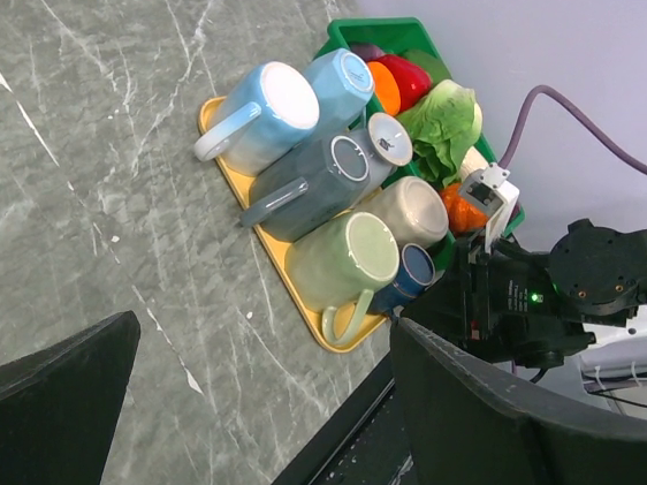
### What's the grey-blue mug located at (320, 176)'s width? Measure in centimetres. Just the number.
7.5

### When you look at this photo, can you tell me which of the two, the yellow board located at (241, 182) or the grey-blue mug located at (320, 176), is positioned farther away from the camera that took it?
yellow board

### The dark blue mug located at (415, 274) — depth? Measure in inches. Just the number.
18.5

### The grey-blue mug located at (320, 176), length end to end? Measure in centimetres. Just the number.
13.5

